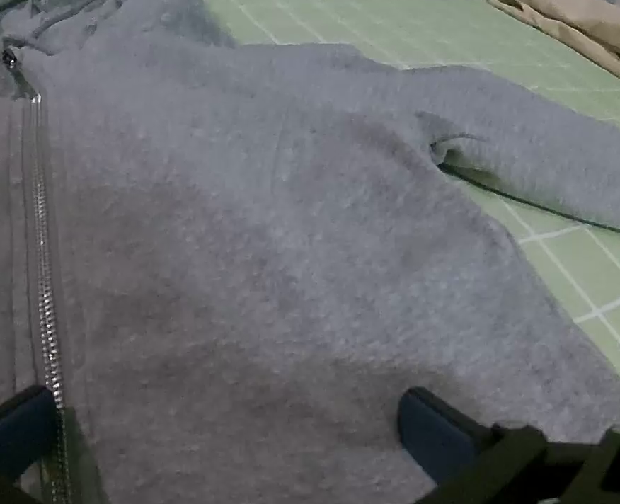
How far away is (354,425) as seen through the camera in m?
0.147

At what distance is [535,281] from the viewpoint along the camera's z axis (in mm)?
197

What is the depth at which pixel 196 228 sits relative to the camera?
0.198 meters

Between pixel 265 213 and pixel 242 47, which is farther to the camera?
pixel 242 47

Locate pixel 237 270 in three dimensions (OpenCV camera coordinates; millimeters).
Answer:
(-26, 7, 185)

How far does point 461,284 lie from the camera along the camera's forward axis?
194mm

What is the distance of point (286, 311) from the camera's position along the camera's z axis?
0.571 feet

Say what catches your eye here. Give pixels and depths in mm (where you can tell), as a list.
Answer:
- zipper [39,227]
- grey zip-up hoodie [221,227]: 201 mm

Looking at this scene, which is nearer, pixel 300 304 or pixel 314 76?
pixel 300 304

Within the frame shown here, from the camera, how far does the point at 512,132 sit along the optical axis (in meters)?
0.299

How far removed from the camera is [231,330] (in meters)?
0.165

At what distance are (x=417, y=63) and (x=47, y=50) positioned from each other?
0.267m

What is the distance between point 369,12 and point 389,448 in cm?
42.1

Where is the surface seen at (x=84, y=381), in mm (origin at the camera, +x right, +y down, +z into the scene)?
(-67, 39, 144)

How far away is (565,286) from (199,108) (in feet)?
0.633

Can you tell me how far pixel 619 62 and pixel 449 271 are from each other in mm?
408

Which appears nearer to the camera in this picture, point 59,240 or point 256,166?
point 59,240

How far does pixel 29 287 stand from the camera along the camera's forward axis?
0.167 metres
